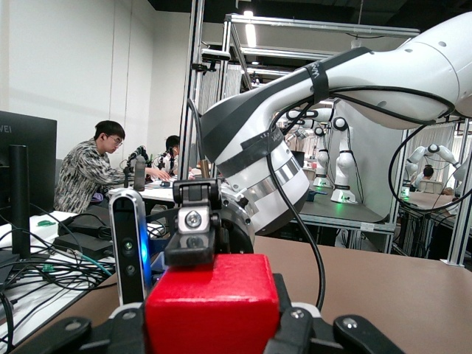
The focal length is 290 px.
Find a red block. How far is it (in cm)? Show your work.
Position in the image: (217, 307)
Opposite edges: (145, 304), (278, 304)
Apparent size = 278 - 145 = 133 px
Physical size ~ 4.9 cm
Depth = focal length * physical size / apparent size = 290 * 4.9 / 133 = 10.7 cm
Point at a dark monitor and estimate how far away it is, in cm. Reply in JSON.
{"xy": [20, 129], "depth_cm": 83.8}
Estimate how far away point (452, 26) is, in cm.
37.4
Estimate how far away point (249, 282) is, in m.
0.11
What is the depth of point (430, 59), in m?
0.36
